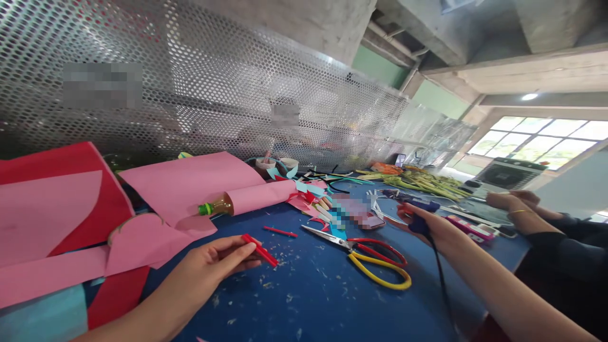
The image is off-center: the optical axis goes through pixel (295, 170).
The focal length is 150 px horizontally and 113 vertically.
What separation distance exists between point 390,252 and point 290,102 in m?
1.269

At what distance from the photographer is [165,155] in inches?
17.04

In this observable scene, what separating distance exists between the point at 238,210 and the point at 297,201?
0.533 ft

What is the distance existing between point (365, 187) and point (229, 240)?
1.853 ft

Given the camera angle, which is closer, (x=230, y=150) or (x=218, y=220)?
(x=218, y=220)

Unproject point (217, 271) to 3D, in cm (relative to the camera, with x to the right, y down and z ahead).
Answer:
(-8.3, 14.3, 16.0)

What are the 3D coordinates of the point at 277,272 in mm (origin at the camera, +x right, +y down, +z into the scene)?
(-27, 201, 223)

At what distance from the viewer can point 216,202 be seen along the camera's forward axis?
299 millimetres

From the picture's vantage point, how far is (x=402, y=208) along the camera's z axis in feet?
1.090

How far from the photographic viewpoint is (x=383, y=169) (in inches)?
33.06

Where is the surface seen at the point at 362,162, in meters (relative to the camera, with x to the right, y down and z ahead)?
(0.370, -0.063, 0.832)

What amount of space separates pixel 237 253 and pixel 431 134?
134.7 cm

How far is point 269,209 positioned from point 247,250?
162 mm

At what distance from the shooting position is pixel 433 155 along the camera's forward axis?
1144 mm

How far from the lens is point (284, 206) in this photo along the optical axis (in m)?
0.380

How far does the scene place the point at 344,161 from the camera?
2.594 ft

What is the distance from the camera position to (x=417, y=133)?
0.954 metres

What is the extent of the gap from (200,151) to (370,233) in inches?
21.74

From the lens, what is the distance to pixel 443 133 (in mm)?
1024
